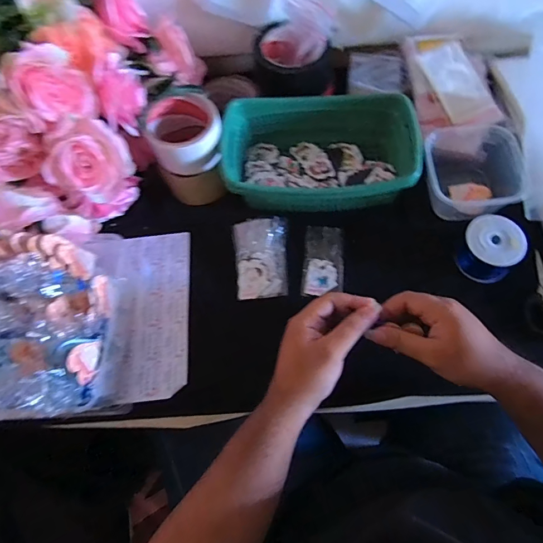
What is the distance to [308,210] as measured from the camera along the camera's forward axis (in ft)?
1.744

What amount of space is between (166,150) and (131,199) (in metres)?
0.086

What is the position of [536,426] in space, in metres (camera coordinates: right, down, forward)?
(0.247, 0.144, 0.336)

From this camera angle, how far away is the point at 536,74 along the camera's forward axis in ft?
1.657

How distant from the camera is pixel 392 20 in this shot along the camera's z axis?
1.835ft

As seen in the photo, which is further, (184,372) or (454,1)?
(454,1)

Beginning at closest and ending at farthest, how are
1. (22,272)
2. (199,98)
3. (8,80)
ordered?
(8,80)
(22,272)
(199,98)

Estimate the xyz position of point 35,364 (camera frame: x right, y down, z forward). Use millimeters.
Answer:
(-232, 95, 421)

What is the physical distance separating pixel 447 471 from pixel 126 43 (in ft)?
2.126

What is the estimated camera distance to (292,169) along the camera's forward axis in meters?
0.568

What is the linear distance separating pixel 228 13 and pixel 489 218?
0.434 meters

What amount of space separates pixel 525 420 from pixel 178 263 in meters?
0.432

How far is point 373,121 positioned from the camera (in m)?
0.553

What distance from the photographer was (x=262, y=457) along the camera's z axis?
0.348 m

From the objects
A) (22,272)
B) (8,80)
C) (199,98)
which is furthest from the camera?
(199,98)

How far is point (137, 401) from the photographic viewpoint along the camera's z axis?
0.468m

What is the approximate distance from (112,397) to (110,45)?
1.370 ft

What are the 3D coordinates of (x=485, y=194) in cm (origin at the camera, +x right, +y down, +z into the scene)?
(28.9, -10.3, 51.1)

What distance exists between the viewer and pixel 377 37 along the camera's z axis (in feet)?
1.939

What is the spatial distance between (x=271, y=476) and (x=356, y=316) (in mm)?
166

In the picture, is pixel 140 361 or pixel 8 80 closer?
pixel 8 80

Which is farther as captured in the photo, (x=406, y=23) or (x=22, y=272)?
(x=406, y=23)

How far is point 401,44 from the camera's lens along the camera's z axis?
57.8 cm
